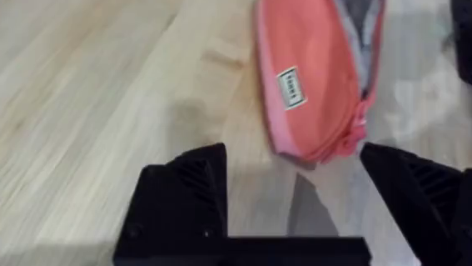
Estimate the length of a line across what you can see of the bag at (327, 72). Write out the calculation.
Physical size ≈ 10.6 cm
Opposite edges: (260, 72), (376, 72)
Size in the image = 376 - 260 = 116 px
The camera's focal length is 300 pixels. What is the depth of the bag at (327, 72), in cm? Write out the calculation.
Depth = focal length · physical size / size in the image = 300 · 10.6 / 116 = 27.4 cm
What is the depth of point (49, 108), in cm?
24.5
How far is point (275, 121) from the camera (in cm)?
28.5
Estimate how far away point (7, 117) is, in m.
0.233
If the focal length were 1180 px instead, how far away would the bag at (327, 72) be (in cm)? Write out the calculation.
Depth = focal length · physical size / size in the image = 1180 · 10.6 / 116 = 107.8 cm
